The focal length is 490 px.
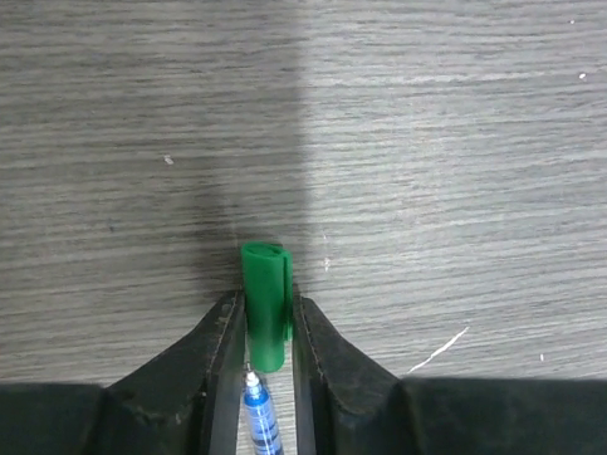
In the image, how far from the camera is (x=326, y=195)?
139 millimetres

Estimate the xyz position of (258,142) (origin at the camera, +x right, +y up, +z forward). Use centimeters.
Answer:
(-1.2, 2.2, 12.9)

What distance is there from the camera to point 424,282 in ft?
0.518

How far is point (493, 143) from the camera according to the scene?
5.63 inches

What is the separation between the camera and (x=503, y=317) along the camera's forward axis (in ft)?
0.559

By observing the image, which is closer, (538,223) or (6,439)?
(6,439)

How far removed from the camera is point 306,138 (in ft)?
0.432

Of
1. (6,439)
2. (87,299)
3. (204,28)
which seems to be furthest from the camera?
(87,299)

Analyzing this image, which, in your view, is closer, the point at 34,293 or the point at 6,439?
the point at 6,439

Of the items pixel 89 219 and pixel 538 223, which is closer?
pixel 89 219

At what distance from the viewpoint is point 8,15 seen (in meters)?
0.106

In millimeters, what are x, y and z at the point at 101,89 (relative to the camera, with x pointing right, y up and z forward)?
(-49, 33, 116)

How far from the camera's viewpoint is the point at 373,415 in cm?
4.3

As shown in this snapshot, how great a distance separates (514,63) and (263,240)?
0.271 ft

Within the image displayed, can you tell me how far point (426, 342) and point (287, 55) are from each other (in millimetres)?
104

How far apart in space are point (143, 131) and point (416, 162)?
7.4 centimetres

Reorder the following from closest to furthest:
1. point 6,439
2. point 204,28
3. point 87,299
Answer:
point 6,439 < point 204,28 < point 87,299

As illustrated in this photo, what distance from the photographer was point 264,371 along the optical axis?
14.9 centimetres

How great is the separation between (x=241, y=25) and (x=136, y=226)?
0.059m

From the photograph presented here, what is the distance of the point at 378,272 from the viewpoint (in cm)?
15.3

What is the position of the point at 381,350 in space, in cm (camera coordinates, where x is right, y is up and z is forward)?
(2.6, -4.1, 16.6)

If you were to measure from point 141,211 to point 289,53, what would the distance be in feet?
0.185

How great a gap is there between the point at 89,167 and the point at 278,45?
0.185 feet
